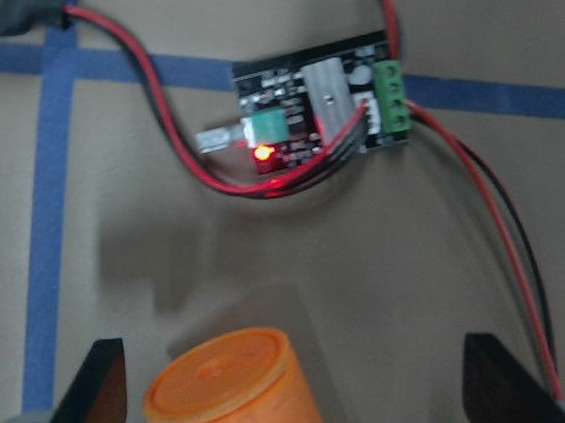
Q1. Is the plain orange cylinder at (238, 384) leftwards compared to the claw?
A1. Yes

